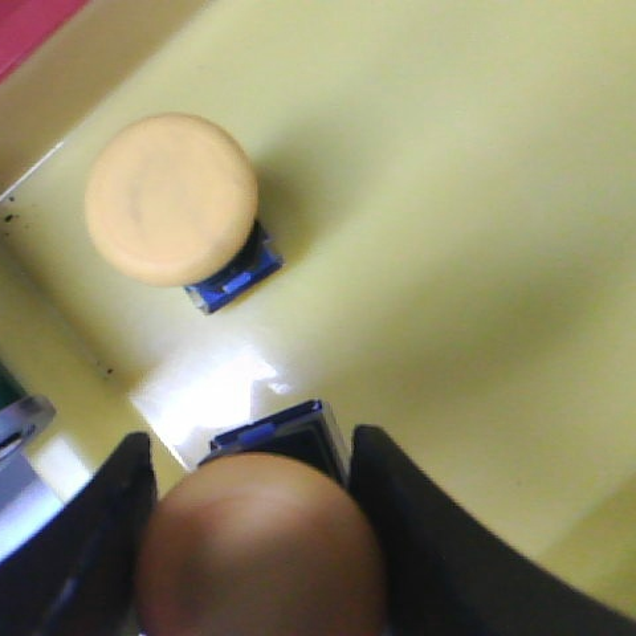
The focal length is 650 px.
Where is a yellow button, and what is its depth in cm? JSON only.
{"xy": [172, 182], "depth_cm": 14.2}
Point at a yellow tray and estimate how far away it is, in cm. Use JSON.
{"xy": [464, 159], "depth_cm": 20.8}
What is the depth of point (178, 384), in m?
0.214
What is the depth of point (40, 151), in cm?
22.5
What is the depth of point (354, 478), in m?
0.109
